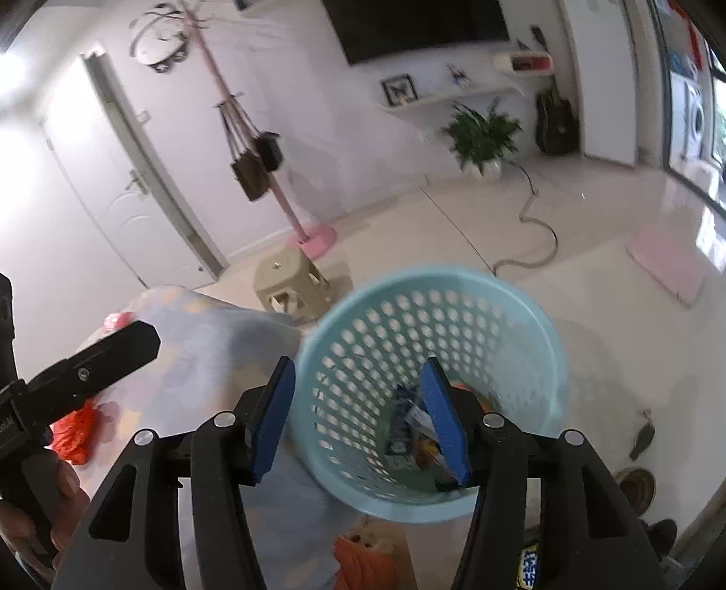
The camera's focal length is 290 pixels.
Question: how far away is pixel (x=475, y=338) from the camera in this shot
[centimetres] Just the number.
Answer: 34.9

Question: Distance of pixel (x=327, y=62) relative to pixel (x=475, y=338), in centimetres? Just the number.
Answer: 160.9

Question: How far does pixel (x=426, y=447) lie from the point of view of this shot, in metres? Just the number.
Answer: 0.366

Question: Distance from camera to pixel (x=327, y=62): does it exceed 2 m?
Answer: No.

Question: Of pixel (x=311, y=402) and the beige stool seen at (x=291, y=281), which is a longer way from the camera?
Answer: beige stool seen at (x=291, y=281)

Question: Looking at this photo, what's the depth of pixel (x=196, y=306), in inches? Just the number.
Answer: 12.4

